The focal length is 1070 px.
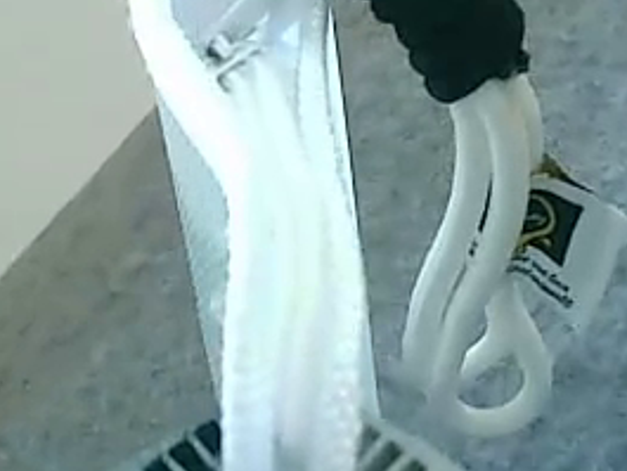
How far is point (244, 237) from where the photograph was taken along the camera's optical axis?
0.120 m

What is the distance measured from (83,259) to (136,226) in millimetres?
31

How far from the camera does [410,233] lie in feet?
1.246

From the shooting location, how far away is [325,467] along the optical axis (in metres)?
0.111

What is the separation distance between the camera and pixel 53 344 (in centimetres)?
46.6

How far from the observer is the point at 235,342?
0.377ft

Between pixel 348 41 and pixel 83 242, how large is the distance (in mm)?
157

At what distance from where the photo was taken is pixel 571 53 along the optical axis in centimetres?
39.5

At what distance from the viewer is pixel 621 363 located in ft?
0.984

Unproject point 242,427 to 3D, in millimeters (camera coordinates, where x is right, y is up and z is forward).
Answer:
(-7, -20, 111)

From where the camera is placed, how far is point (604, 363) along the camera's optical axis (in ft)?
0.993

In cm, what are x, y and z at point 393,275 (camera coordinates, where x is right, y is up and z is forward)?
(2.8, -1.4, 37.1)

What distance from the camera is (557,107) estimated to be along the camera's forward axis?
1.246 ft

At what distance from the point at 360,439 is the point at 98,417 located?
31.3 centimetres

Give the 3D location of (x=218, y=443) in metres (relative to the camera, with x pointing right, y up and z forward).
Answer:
(-0.011, -0.023, 0.120)

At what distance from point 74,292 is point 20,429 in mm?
72

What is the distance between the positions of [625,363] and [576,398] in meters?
0.017
